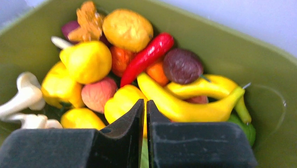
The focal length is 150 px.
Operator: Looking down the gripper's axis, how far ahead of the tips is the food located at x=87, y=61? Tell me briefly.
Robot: The approach-axis offset between the TCP and the food located at x=87, y=61 is 9.3 centimeters.
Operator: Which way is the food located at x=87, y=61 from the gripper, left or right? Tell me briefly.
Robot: Horizontally, the food located at x=87, y=61 is offset from the gripper to the left.
